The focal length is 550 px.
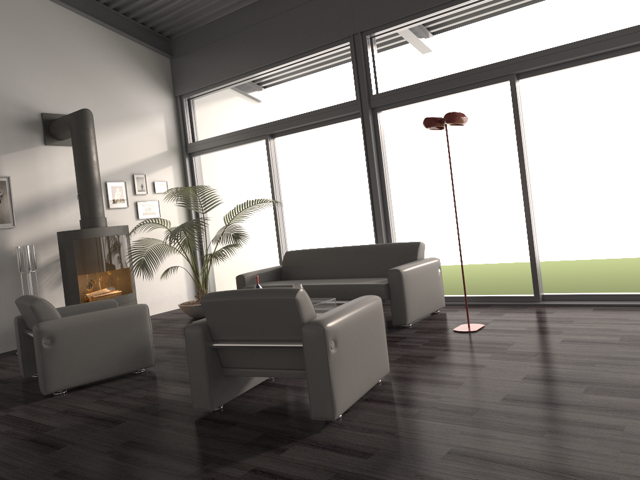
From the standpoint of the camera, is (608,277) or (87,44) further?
(87,44)

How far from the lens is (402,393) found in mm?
3217

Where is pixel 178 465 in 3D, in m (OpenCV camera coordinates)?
(-0.66, 1.15, 2.58)

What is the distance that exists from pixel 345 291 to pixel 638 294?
2579mm

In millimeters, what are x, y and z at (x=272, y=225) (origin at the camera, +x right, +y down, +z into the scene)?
(-820, 128, 9628)

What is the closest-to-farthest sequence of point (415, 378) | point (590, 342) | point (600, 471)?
point (600, 471) < point (415, 378) < point (590, 342)

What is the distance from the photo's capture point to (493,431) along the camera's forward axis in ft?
8.38

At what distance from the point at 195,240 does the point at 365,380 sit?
5139 mm

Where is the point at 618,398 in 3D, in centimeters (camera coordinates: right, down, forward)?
(149, 90, 277)

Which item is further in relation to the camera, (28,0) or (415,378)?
(28,0)

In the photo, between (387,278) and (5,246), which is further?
(5,246)

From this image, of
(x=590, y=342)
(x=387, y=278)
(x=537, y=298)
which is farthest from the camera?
(x=537, y=298)

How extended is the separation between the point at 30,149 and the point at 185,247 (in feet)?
7.75

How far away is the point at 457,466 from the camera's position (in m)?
2.26

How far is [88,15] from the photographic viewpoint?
709 cm

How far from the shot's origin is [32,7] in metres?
6.60

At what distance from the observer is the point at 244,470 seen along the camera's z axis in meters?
2.44

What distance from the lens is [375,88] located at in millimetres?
6309

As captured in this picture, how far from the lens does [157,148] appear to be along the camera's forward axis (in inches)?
309

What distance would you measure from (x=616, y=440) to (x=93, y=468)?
93.3 inches

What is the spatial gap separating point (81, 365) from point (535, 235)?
415cm

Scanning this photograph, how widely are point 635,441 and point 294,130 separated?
17.9 feet

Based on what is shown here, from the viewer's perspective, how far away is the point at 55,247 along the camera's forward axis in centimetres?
657
